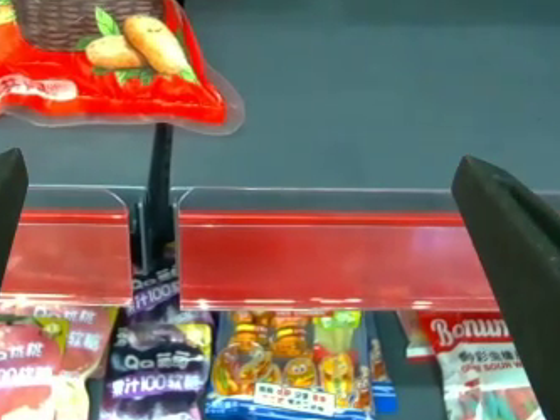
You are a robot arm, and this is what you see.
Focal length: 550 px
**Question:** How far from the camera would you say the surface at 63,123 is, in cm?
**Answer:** 23.3 centimeters

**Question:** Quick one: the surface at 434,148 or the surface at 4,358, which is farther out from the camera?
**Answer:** the surface at 4,358

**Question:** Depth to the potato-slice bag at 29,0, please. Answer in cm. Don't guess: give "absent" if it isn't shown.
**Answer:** 21.3 centimeters

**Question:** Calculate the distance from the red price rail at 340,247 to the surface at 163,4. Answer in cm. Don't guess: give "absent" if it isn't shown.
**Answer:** 12.5 centimeters

